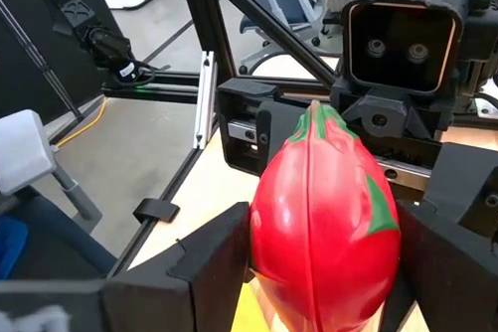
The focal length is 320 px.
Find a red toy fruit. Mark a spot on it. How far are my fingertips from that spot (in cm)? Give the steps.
Where the fingertips would meet: pixel (320, 215), depth ~ 10.9 cm
Red toy fruit: pixel (324, 219), depth ~ 8.5 cm
Ahead = object depth - fingertip depth = 8.5 - 10.9 = -2.4 cm
Right of the fingertips ~ -0.1 cm
Down from the fingertips ~ -0.3 cm
Distance = sqrt(ahead**2 + right**2 + down**2) = sqrt((-2.4)**2 + (-0.1)**2 + (-0.3)**2) = 2.4 cm
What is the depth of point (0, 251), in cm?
62.2
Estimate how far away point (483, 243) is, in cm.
7.3
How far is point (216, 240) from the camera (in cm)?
7.5
